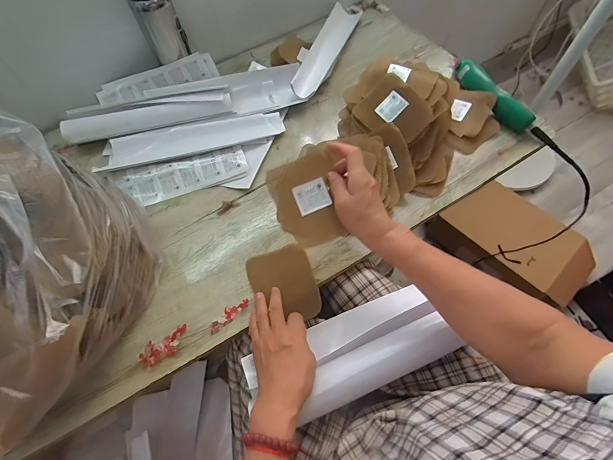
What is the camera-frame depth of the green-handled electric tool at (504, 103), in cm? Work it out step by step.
Edge pixels: (456, 65), (530, 127)
Real size across the view: about 19.0 cm
Apparent size = sqrt((530 - 456)^2 + (127 - 65)^2) = 97 px
Focal length: about 320 px
Depth = focal length * real size / apparent size = 320 * 19.0 / 97 = 62.7 cm
